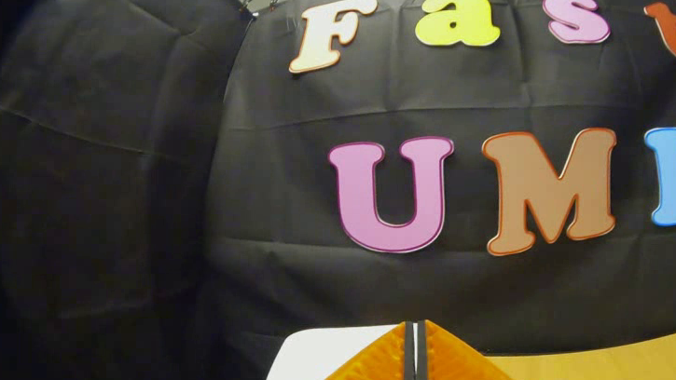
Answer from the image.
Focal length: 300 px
1. Check which of the spot at pixel column 495, row 175 and the spot at pixel column 240, row 291 is farther from the camera.
The spot at pixel column 240, row 291
2. the depth at the spot at pixel column 327, row 81?
76.7 centimeters
3. which is nearer, the spot at pixel column 601, row 185 or the spot at pixel column 209, row 177
The spot at pixel column 601, row 185
4. Give me the depth of the spot at pixel column 615, row 362.
32.0 centimeters
5. I'd like the distance from the camera to the spot at pixel column 410, row 228.
64.5 centimeters
